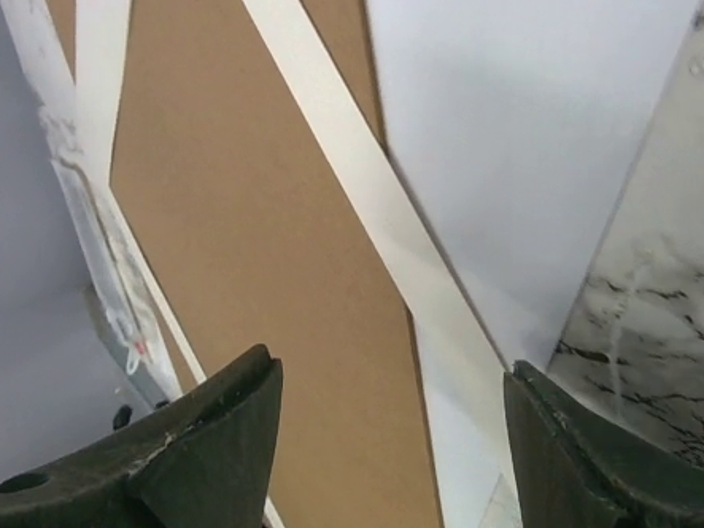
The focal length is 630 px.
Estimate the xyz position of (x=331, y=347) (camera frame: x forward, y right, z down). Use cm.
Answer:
(24.4, -0.8, 3.3)

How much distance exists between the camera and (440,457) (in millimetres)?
206

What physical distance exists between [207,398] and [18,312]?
63.5 centimetres

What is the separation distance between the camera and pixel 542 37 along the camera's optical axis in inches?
4.68

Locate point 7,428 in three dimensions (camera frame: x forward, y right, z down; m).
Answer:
(0.720, -0.382, 0.184)

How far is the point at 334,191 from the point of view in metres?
0.201

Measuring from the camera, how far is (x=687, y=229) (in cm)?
10.7

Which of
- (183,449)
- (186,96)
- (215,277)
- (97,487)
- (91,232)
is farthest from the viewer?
(91,232)

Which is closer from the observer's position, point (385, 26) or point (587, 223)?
point (587, 223)

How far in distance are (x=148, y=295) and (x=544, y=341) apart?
1.198 feet

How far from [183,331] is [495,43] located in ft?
1.082

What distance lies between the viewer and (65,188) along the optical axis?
1.837 feet

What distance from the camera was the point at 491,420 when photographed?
176 millimetres

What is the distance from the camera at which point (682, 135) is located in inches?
4.02

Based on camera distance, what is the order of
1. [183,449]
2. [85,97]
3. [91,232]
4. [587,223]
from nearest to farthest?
[183,449], [587,223], [85,97], [91,232]

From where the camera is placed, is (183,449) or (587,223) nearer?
(183,449)

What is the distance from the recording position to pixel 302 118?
0.200 meters

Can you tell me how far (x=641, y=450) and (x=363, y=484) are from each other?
19.9cm

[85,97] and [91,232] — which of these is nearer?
[85,97]

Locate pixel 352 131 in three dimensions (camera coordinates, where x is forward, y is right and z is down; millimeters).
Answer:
(181, 0, -38)

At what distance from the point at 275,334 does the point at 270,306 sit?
1.5 centimetres

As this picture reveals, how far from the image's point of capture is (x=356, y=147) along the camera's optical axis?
0.597 feet

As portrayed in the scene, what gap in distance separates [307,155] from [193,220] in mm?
131
